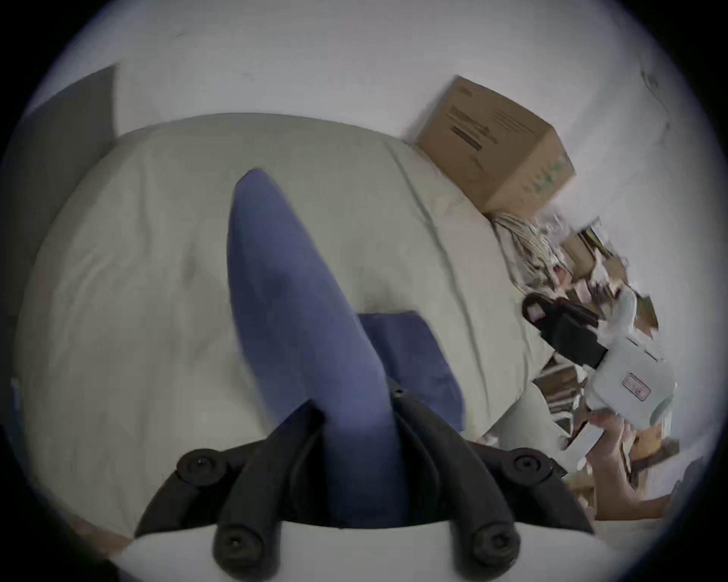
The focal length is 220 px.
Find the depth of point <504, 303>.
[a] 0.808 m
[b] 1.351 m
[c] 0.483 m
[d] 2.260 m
c
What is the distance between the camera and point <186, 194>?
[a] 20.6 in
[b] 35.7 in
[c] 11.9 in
c
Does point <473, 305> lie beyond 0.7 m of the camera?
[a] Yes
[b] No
b
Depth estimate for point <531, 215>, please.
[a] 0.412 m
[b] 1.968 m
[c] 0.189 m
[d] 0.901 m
d
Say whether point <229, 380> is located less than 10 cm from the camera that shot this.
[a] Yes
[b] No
b
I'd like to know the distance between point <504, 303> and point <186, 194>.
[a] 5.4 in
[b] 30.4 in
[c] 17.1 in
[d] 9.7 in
b
